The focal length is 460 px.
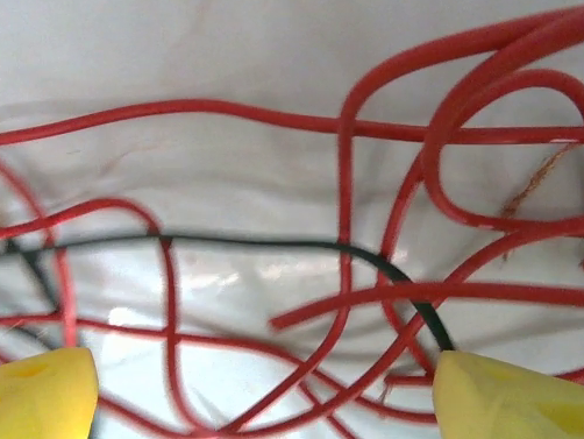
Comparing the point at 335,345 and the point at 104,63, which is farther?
the point at 335,345

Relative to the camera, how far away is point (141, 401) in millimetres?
154

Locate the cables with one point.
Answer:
(240,245)

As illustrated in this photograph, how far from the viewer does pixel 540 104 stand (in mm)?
100

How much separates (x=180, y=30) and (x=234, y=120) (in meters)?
0.024

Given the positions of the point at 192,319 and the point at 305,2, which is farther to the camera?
the point at 192,319

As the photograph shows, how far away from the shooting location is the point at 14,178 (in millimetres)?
125

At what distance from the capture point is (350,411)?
14.2cm

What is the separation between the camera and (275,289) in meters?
0.128

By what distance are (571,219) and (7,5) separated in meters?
0.144

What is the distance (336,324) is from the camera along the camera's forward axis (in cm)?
12.7

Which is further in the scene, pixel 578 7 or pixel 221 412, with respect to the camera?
pixel 221 412

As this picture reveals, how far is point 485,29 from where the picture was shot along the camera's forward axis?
0.096m

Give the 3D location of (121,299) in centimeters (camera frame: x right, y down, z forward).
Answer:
(-5.2, 2.5, 13.8)

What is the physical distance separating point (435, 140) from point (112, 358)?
4.72 inches

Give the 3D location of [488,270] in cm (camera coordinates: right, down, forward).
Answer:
(4.9, 1.3, 11.8)

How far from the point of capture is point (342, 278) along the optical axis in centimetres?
12.3
